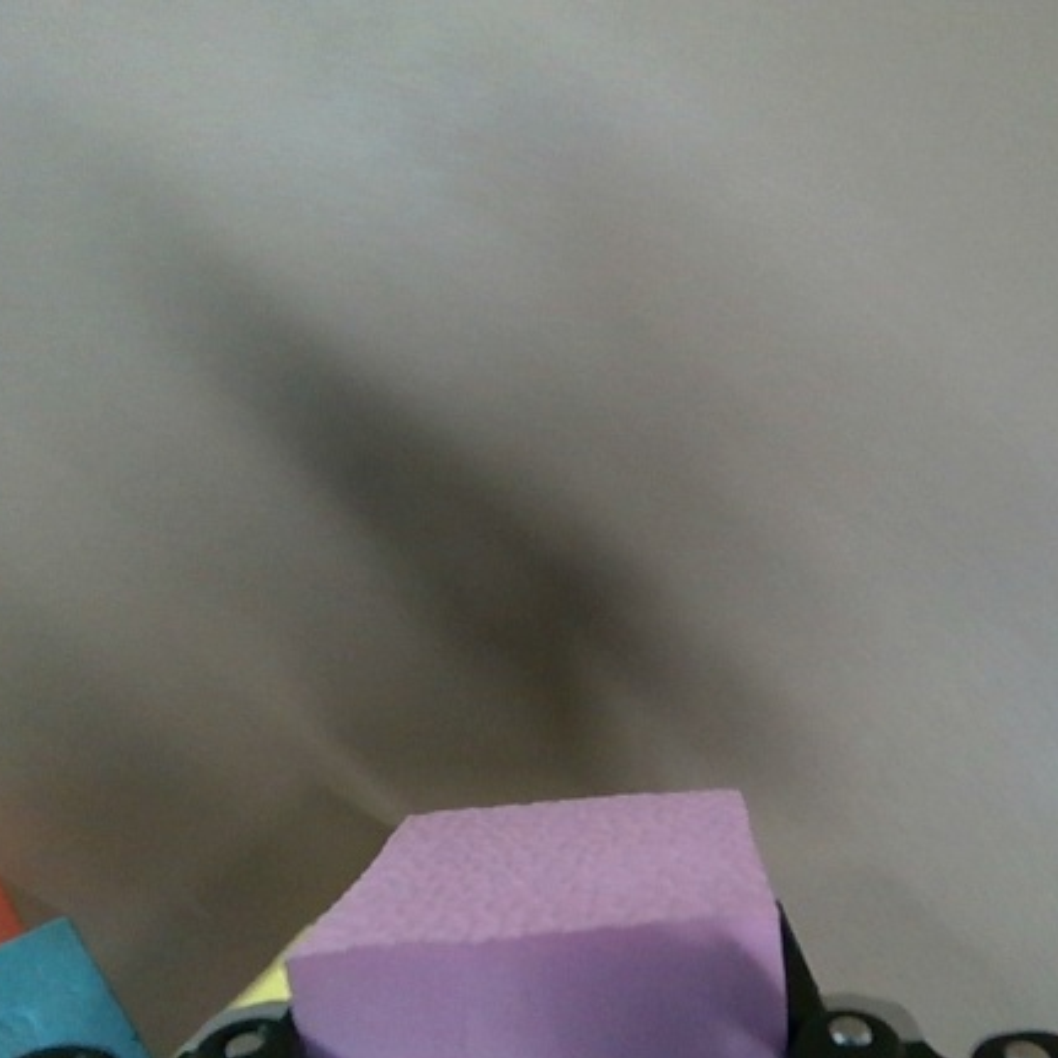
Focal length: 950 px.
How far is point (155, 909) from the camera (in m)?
0.315
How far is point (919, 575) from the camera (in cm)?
25.8
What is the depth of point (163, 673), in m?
0.312
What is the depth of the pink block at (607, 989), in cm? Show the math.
Real size ≈ 5.9 cm
Endpoints: (295, 1008), (780, 980)
Apparent size = √((780 − 295)² + (1008 − 980)²) = 486 px
Depth = focal length × real size ÷ apparent size = 950 × 5.9 ÷ 486 = 11.5 cm
